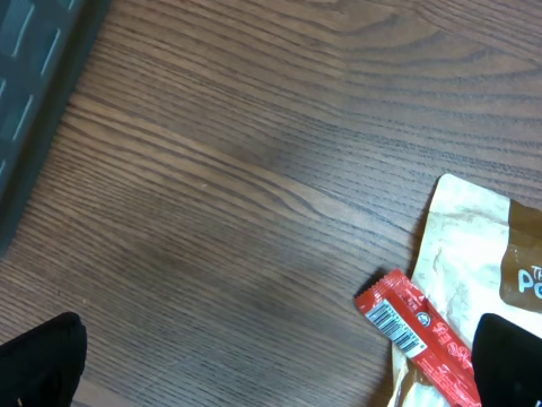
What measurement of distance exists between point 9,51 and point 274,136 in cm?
13.6

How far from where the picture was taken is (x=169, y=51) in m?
0.232

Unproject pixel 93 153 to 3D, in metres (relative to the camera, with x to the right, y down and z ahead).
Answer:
(-0.111, -0.031, 0.230)

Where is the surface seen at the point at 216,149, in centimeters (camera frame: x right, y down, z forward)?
(-3.4, -3.3, 22.7)

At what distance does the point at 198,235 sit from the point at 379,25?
0.173 meters

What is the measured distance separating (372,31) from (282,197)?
118 millimetres

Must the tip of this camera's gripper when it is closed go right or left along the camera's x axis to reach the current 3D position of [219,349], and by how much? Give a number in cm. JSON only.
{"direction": "left", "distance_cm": 3.1}

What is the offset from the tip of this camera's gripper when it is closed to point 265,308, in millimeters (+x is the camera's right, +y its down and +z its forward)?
(-3, 29, 125)

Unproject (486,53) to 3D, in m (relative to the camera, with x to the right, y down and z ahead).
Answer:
(0.134, -0.093, 0.225)

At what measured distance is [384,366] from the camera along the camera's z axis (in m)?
0.215

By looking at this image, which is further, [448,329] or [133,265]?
[133,265]

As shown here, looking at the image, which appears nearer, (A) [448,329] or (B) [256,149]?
(A) [448,329]

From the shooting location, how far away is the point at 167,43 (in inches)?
9.16

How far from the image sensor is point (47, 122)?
8.62 inches

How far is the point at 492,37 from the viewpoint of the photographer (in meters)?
0.225

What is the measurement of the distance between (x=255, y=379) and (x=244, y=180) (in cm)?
11.9

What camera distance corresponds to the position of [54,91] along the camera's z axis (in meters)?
0.213

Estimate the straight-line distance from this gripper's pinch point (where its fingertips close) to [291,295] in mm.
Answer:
127

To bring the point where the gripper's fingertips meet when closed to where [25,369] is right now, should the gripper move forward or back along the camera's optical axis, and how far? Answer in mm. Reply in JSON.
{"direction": "back", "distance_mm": 25}

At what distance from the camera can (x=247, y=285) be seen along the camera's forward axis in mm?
221

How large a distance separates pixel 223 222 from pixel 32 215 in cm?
12.0

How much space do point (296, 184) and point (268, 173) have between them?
19mm

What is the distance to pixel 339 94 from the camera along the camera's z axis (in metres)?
0.227

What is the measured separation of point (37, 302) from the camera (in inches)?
8.89
